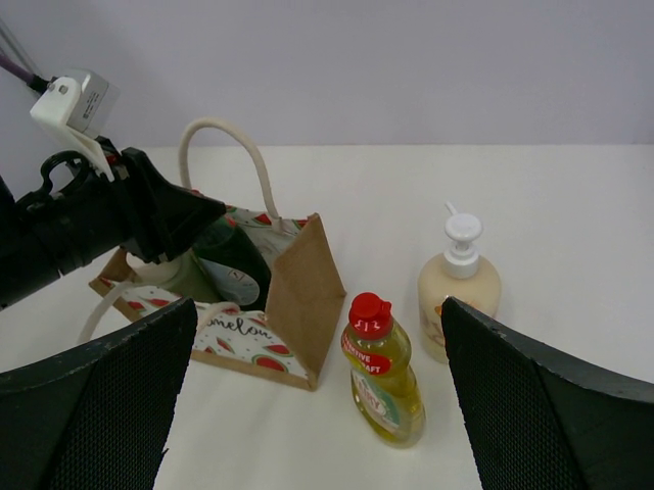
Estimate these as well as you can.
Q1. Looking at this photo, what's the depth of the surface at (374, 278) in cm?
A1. Judging by eye, the surface at (374, 278) is 54.2 centimetres from the camera.

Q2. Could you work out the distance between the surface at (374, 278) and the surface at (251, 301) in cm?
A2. The vector from the surface at (374, 278) to the surface at (251, 301) has a length of 16.6 centimetres.

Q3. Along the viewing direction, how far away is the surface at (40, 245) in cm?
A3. The surface at (40, 245) appears at a camera distance of 27.7 centimetres.

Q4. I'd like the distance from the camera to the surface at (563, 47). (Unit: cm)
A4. The range from the camera to the surface at (563, 47) is 53.9 centimetres.

